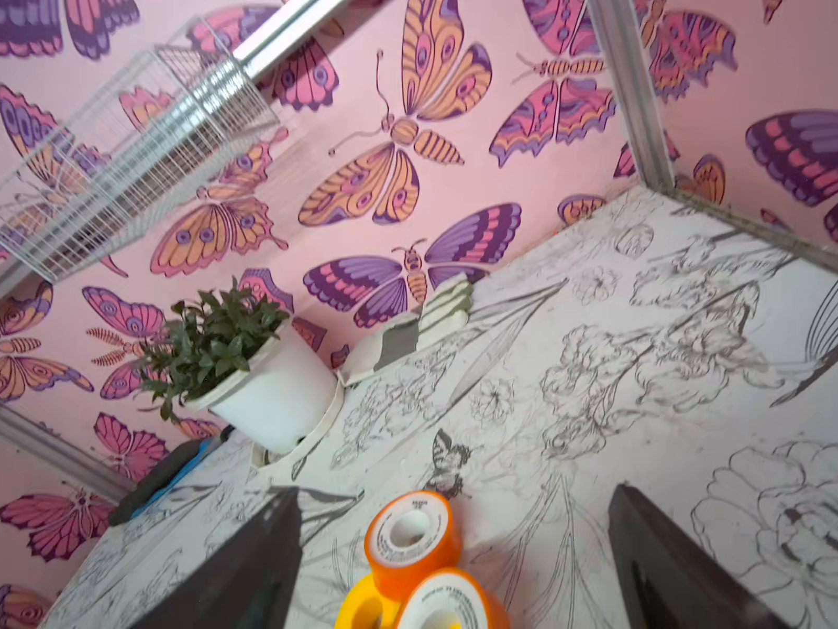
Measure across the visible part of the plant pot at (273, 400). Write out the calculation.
Physical size ≈ 12.0 cm
Edges: (243, 371), (301, 437)
Size in the image = √((301 − 243)² + (437 − 371)²) = 88 px
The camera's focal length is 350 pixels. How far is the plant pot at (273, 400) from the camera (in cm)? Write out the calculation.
Distance from the camera = focal length × physical size ÷ size in the image = 350 × 12.0 ÷ 88 = 47.7 cm
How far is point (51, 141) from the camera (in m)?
0.474
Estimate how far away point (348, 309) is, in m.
0.634
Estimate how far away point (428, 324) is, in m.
0.548
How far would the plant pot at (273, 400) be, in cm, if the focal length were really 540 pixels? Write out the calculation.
Distance from the camera = focal length × physical size ÷ size in the image = 540 × 12.0 ÷ 88 = 73.6 cm
